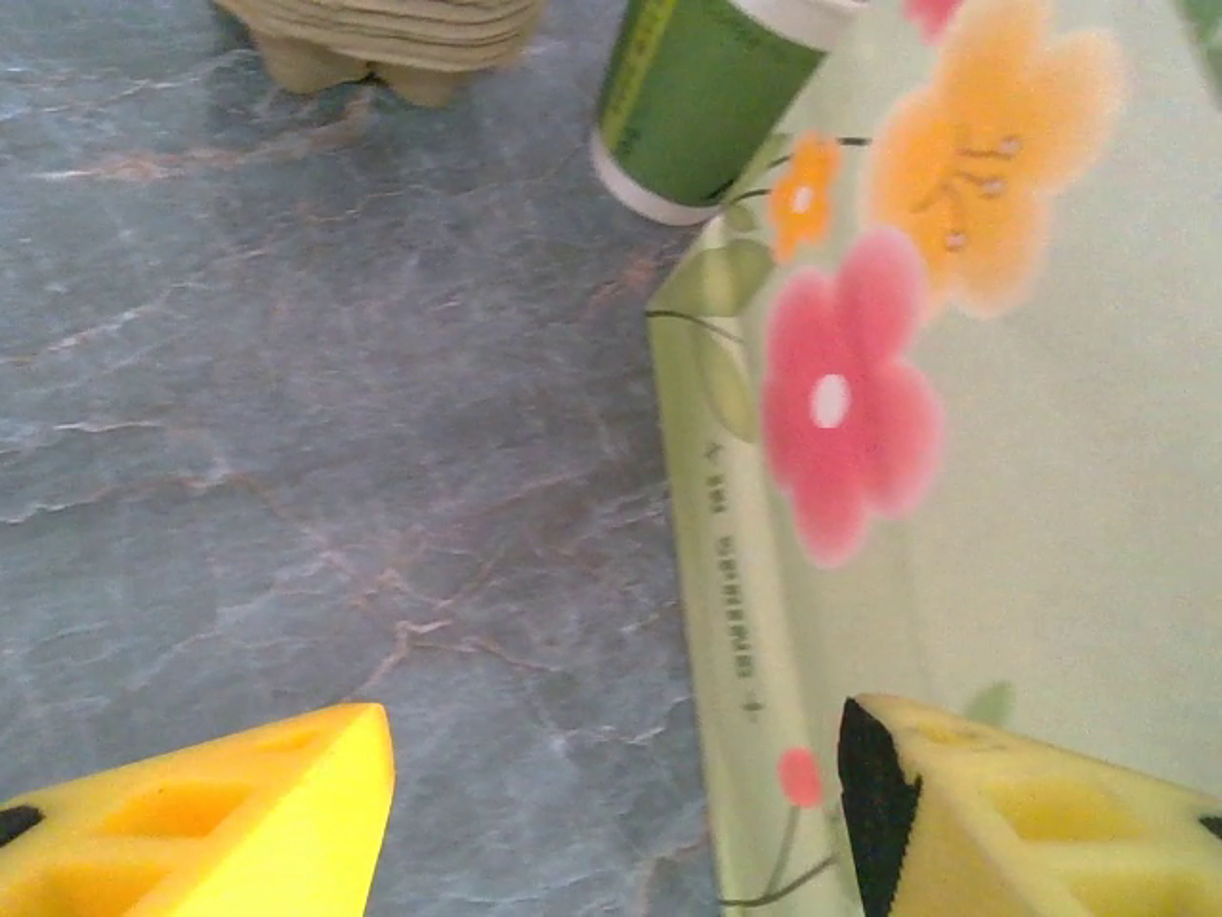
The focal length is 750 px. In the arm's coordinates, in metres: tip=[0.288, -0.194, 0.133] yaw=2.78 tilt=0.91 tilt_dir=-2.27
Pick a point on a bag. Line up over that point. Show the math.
Bag: pixel (995, 480)
Spot straight below the gripper: (438, 756)
Error right in the image ≈ 0.065 m
Error up in the image ≈ 0.041 m
Image right, in the arm's axes = (cos(yaw), sin(yaw)) = (cos(2.78), sin(2.78)) = (-0.935, 0.354)
Image up, in the arm's axes = (-sin(yaw), cos(yaw)) = (-0.354, -0.935)
Move = error right × image right + error up × image up = 0.065 × (-0.935, 0.354) + 0.041 × (-0.354, -0.935) = (-0.075, -0.015) m
Goal = tip + move = (0.288, -0.194) + (-0.075, -0.015) = (0.213, -0.209) m
Distance to move = √((-0.075)² + (-0.015)²) = 0.076 m
Already lined up (within 0.02 m)? 0.076 ≥ 0.02, so no
